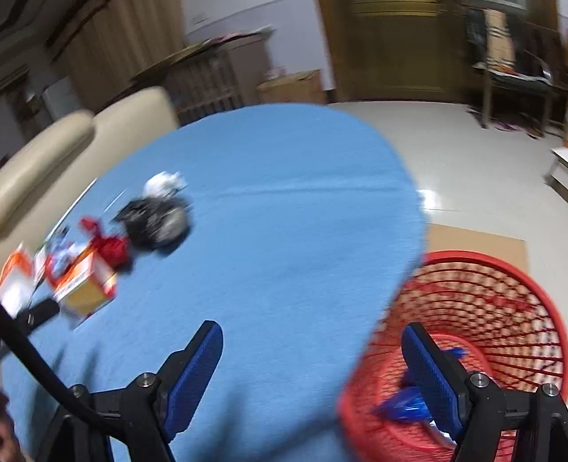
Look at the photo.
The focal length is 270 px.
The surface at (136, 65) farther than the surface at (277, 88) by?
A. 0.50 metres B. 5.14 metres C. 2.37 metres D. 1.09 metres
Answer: A. 0.50 metres
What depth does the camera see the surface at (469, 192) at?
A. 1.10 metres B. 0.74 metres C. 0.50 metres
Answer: A. 1.10 metres
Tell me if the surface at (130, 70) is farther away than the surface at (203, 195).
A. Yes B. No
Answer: A. Yes
